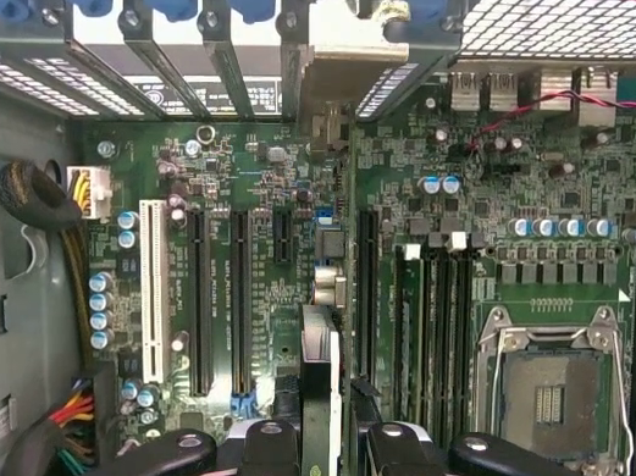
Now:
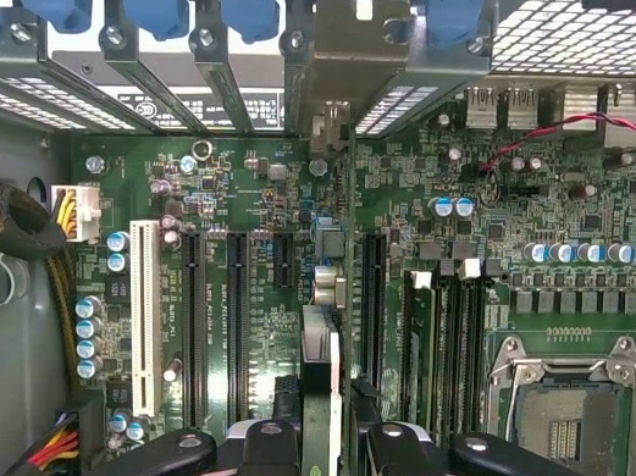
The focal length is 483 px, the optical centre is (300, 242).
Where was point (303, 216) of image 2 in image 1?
[300, 196]
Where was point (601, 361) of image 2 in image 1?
[582, 330]
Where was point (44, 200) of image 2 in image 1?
[59, 182]
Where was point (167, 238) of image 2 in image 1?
[174, 216]
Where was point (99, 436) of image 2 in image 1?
[112, 403]
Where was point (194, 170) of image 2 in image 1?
[198, 153]
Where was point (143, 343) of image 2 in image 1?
[152, 314]
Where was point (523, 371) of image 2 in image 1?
[509, 339]
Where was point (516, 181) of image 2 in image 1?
[500, 161]
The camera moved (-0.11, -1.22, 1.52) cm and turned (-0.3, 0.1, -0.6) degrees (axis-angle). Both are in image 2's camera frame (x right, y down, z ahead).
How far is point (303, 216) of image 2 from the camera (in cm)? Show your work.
In image 1: (300, 196)
Lens distortion: small
Without the rotation = (300, 196) rotated by (0.3, -0.1, 0.6) degrees = (300, 193)
Disparity in y = 193 - 216 = -23 px
Pixels from centre = 193 - 242 = -49 px
Depth = (focal length * move down - pixels from centre * move ahead) / disparity = (483 * (-1.22) - (-49) * 1.52) / (-23) = (-589.26 - (-74.48)) / (-23) = -514.78 / (-23) = 22.4 cm
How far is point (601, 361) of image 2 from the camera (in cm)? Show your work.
In image 1: (582, 330)
Lens distortion: small
Without the rotation = (582, 330) rotated by (0.3, -0.1, 0.6) degrees = (580, 330)
Disparity in y = 330 - 361 = -31 px
Pixels from centre = 330 - 242 = 88 px
Depth = (focal length * move down - pixels from centre * move ahead) / disparity = (483 * (-1.22) - 88 * 1.52) / (-31) = (-589.26 - 133.76) / (-31) = -723.02 / (-31) = 23.3 cm
